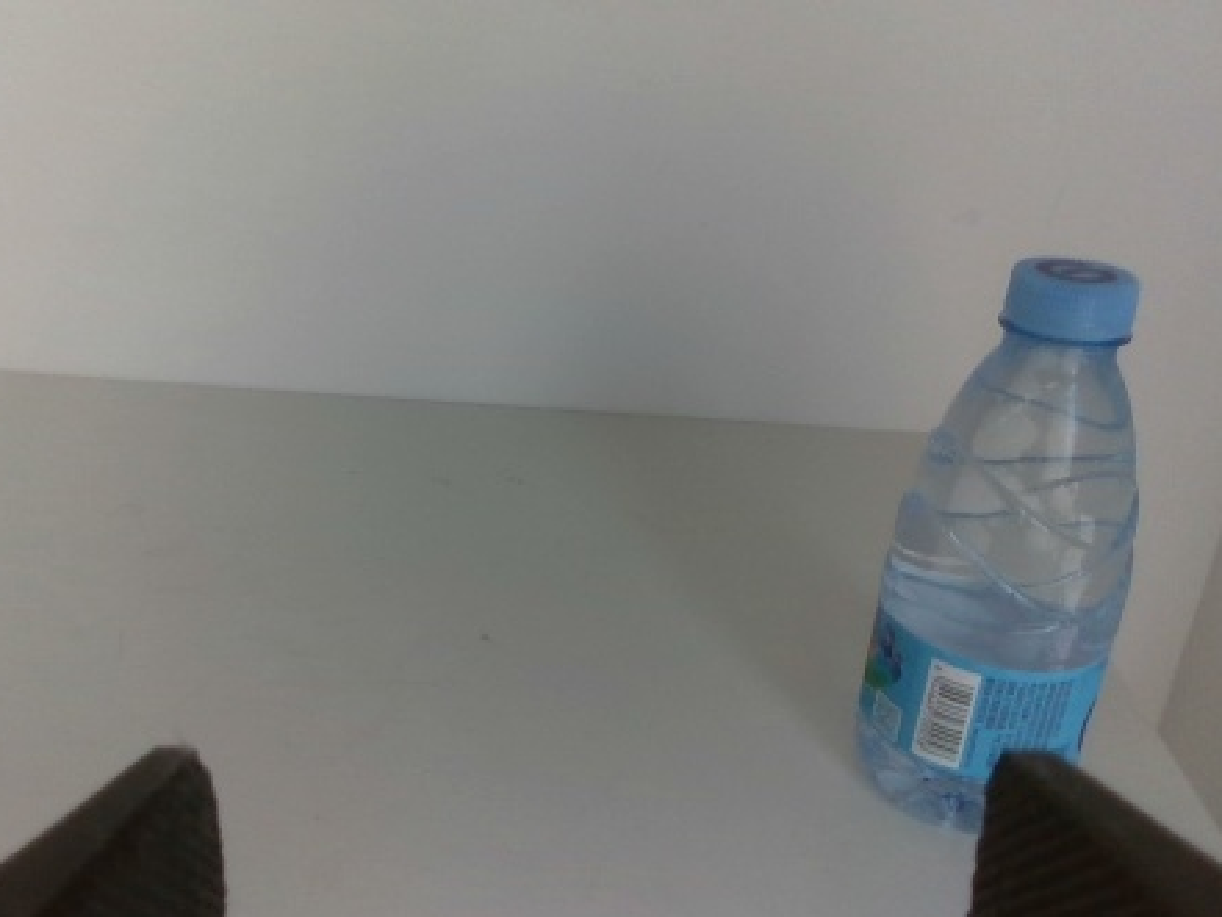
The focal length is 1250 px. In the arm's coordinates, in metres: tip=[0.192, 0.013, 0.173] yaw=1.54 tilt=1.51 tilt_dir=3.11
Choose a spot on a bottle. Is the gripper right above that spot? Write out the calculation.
Bottle: at (1004, 583)
Going straight down, the gripper lands: below the picture
Error right in the picture: about 0.122 m
Error up in the picture: about 0.204 m
Picture right, in the arm's axes = (cos(yaw), sin(yaw)) = (cos(1.54), sin(1.54)) = (0.031, 1.000)
Picture up, in the arm's axes = (-sin(yaw), cos(yaw)) = (-1.000, 0.031)
Move = error right * picture right + error up * picture up = 0.122 * (0.031, 1.000) + 0.204 * (-1.000, 0.031) = (-0.200, 0.128) m
Goal = tip + move = (0.192, 0.013) + (-0.200, 0.128) = (-0.008, 0.141) m
Length of the move = sqrt((-0.200)^2 + 0.128^2) = 0.237 m
Lined up (within 0.02 m)? 0.237 >= 0.02, so no
